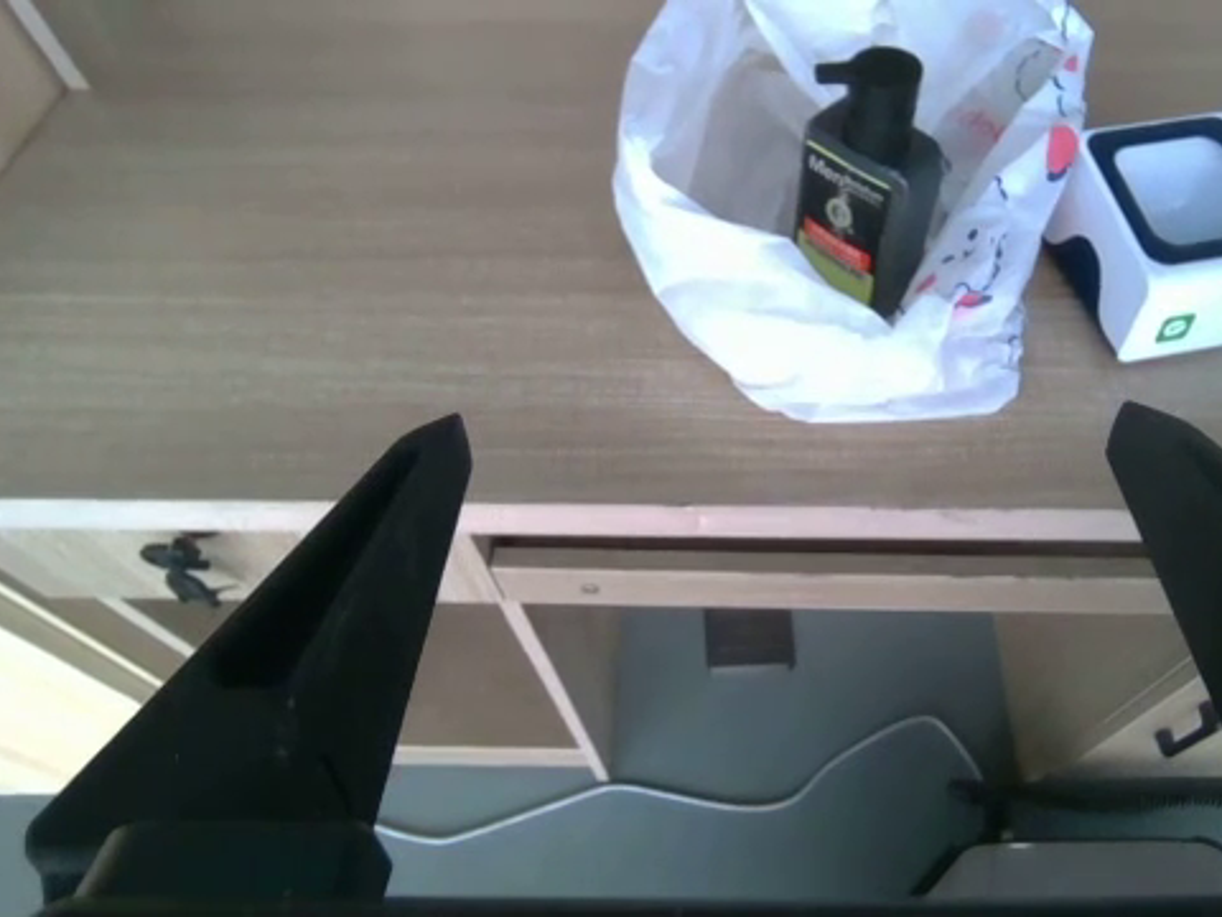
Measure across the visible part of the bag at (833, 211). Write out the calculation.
Physical span: about 21.7 cm
Edges: (617, 211), (1050, 211)
Span in the image = 1050 - 617 = 433 px
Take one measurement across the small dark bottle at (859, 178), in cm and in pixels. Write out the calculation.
Physical span: about 6.4 cm
Edges: (804, 172), (938, 188)
Span in the image = sqrt((938 - 804)^2 + (188 - 172)^2) = 135 px
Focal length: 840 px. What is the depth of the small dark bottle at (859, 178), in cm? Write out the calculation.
Distance from the camera = focal length * physical span / span in the image = 840 * 6.4 / 135 = 39.8 cm
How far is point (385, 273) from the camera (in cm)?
47.0
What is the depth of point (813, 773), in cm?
102.1
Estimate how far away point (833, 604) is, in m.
0.525
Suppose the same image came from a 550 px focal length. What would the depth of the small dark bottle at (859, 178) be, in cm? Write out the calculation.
Distance from the camera = focal length * physical span / span in the image = 550 * 6.4 / 135 = 26.1 cm
